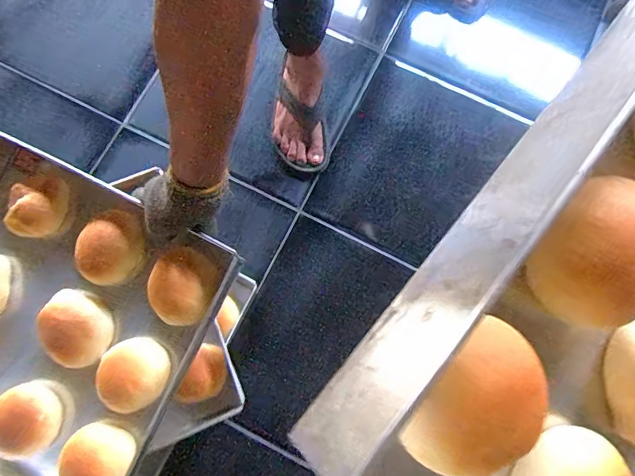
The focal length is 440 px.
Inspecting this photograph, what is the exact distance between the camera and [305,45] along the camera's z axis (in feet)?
2.472

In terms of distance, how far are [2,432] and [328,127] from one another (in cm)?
73.9

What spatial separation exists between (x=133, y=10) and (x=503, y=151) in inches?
37.14

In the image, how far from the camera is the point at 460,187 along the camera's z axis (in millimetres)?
933

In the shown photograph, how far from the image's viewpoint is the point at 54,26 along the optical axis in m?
0.914

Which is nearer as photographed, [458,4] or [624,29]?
[624,29]

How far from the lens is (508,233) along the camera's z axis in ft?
0.782

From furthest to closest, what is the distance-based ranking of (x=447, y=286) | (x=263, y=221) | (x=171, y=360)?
(x=263, y=221), (x=171, y=360), (x=447, y=286)

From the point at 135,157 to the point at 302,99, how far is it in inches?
13.92

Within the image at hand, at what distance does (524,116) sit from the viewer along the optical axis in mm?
985

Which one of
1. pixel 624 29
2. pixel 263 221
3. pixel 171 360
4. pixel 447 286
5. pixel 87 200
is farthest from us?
pixel 263 221

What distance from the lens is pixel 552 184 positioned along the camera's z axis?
0.241 metres

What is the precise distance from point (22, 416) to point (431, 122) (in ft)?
2.944

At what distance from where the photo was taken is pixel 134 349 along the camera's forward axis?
578 mm

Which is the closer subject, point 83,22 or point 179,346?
point 179,346

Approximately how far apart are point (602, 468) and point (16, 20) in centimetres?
115.5

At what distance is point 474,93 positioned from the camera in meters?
0.999

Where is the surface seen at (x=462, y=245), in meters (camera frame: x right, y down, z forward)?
(0.083, 0.005, 0.262)

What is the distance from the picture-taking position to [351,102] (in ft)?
3.063

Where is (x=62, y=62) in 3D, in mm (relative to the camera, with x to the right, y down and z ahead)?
(-581, -401, 954)

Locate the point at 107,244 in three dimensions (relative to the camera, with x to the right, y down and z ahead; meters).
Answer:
(-0.284, 0.009, 0.569)

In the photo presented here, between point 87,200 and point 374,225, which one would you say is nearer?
point 87,200

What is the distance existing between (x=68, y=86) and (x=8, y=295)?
0.593m
